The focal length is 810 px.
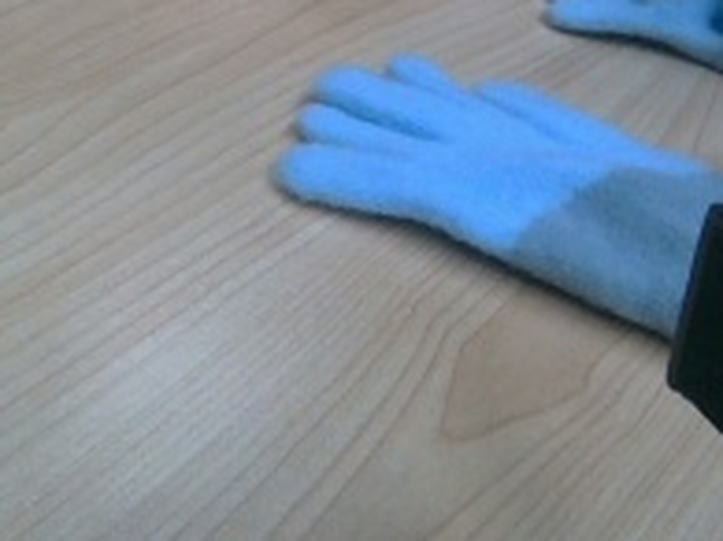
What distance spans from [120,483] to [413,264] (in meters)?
0.084

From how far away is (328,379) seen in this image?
0.524 feet

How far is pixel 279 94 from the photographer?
228mm

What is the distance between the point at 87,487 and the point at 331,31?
17.7cm

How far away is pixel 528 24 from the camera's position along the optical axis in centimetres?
29.2

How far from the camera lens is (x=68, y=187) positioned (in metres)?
0.181

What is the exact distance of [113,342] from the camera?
0.153 m

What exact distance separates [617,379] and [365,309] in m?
0.052

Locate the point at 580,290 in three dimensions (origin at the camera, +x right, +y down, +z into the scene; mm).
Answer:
(46, 4, 186)

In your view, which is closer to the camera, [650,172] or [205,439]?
[205,439]

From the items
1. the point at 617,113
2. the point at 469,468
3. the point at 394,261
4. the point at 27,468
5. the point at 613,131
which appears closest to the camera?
the point at 27,468

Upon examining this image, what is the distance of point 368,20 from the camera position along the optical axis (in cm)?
27.2

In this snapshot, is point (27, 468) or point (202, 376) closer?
point (27, 468)

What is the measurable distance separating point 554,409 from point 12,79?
0.159 meters

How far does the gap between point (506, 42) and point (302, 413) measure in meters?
0.173

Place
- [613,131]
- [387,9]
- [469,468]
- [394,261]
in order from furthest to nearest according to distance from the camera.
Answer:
1. [387,9]
2. [613,131]
3. [394,261]
4. [469,468]

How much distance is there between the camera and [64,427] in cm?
13.8

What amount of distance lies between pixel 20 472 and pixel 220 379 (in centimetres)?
4.0

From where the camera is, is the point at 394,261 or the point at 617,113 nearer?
the point at 394,261

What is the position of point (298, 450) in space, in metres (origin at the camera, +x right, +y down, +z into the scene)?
(-0.012, 0.032, 0.147)

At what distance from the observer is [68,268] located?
6.46 inches

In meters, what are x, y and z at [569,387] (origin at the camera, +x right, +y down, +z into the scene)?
(0.040, 0.023, 0.173)

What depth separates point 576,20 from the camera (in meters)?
0.290
